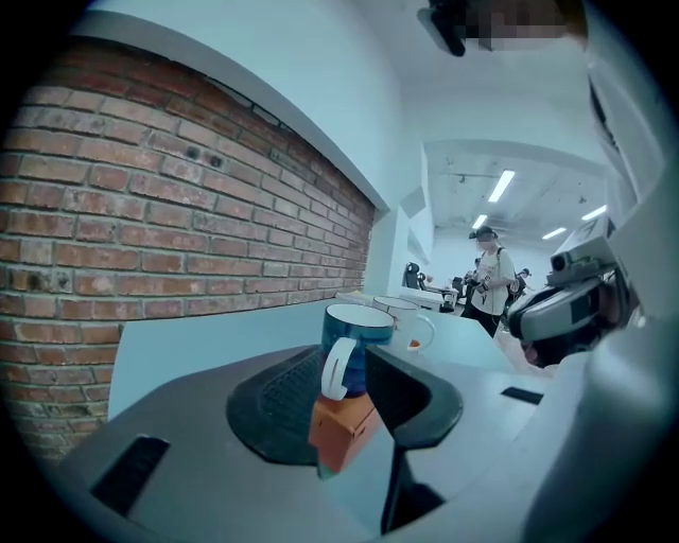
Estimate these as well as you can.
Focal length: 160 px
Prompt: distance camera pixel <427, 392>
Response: 51 millimeters

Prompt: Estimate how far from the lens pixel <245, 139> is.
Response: 367 millimeters

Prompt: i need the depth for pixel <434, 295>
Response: 1596 millimeters

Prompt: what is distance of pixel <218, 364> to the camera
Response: 219 millimeters

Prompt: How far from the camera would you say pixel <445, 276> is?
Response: 4259 millimeters

